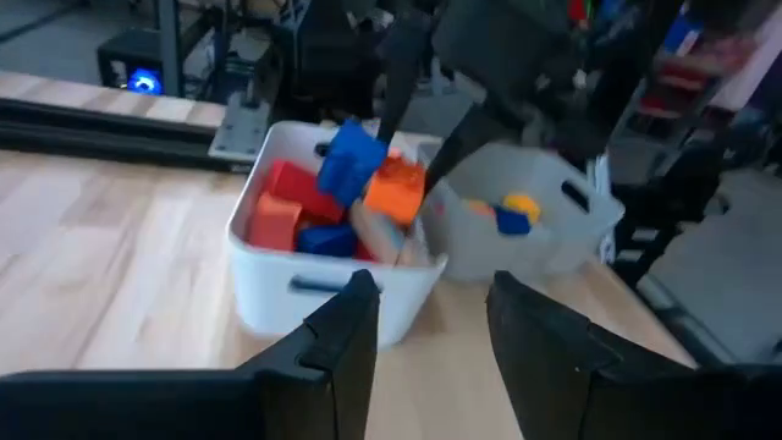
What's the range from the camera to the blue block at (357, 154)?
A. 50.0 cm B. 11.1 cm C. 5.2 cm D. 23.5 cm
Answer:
D.
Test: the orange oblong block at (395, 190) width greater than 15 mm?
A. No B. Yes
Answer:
B.
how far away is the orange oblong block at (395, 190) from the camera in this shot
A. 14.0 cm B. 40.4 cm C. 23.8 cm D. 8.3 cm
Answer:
C.
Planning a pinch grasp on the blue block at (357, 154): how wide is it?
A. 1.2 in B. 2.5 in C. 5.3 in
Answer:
A.
